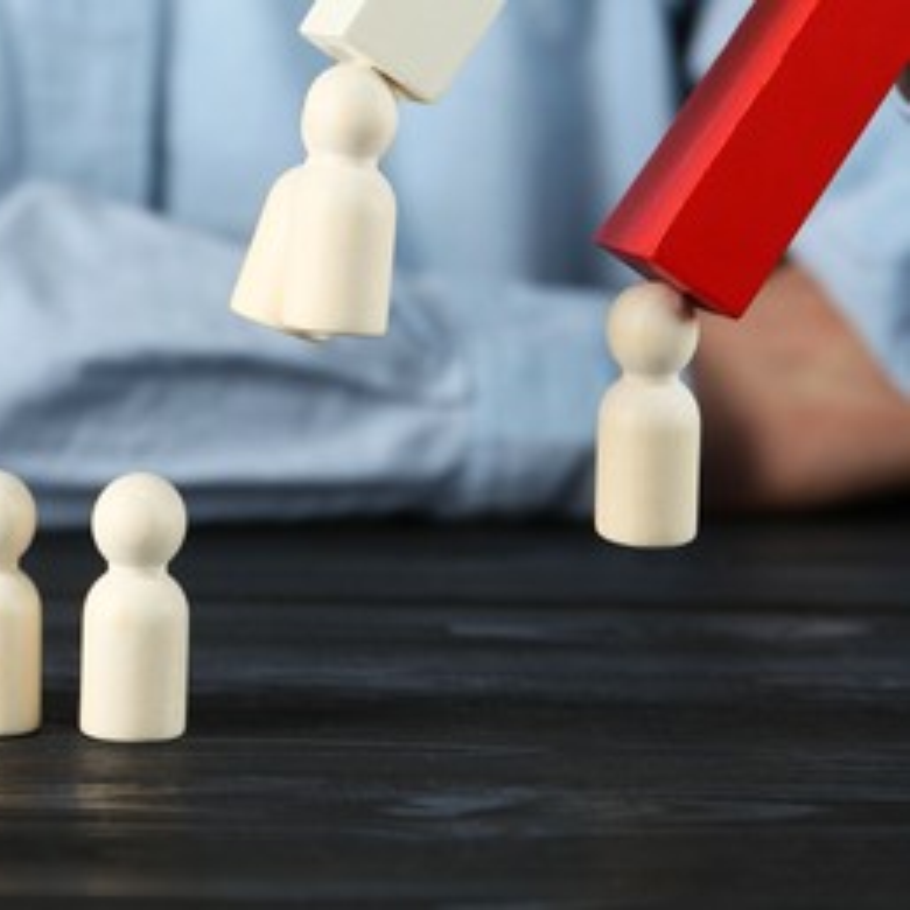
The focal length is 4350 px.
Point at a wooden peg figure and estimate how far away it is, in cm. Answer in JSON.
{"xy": [330, 218], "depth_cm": 80.9}
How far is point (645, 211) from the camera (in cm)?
83.3
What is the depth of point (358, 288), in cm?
81.1
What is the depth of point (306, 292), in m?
0.810
